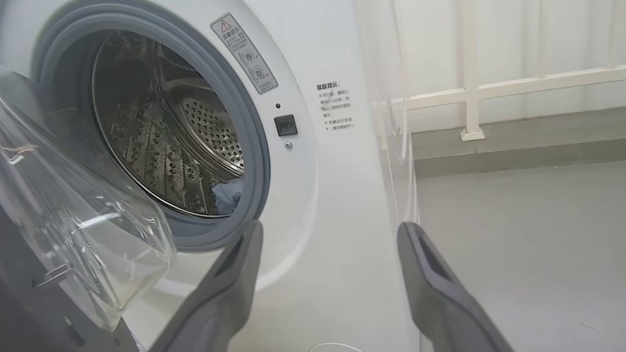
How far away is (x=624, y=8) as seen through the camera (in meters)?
1.00

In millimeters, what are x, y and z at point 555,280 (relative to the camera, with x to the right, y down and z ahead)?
(498, 215, 669)

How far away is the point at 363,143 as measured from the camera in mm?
345

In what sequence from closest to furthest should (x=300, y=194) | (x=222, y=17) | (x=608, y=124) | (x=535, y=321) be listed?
(x=222, y=17)
(x=300, y=194)
(x=535, y=321)
(x=608, y=124)

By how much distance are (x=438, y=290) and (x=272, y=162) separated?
1.126ft

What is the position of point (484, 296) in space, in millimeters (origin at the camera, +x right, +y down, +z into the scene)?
(352, 249, 677)

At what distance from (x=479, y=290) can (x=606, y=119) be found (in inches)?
34.39

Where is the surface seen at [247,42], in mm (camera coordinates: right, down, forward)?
(-66, -132, 351)

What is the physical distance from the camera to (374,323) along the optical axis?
45.6 centimetres

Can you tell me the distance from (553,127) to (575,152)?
157mm

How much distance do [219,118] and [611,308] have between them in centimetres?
89.0

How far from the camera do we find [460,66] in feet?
3.98

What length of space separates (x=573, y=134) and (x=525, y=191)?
0.971 feet

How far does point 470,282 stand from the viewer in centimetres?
72.1

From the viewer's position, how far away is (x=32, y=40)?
0.42 meters

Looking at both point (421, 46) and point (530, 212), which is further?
point (421, 46)

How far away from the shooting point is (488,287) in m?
0.70

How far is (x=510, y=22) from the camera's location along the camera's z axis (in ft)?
3.68

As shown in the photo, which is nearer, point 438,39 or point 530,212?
point 530,212

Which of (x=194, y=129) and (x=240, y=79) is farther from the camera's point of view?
(x=194, y=129)

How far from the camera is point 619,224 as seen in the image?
2.519 ft

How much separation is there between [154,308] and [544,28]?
51.88 inches

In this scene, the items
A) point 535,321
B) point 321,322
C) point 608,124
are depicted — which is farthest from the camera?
point 608,124
